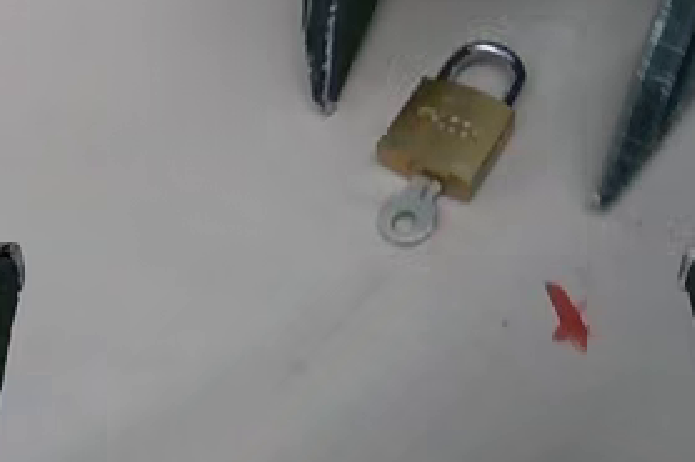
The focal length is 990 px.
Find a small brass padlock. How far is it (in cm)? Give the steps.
Location: (448, 138)
Opposite edges: (402, 113), (488, 170)
Size in the image = sqrt((488 - 402)^2 + (170 - 113)^2) = 103 px
Actual size ≈ 2.4 cm
Distance from the camera = focal length * actual size / size in the image = 990 * 2.4 / 103 = 23.1 cm
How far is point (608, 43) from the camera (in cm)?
23.8
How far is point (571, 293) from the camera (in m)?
0.204
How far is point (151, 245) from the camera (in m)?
0.224
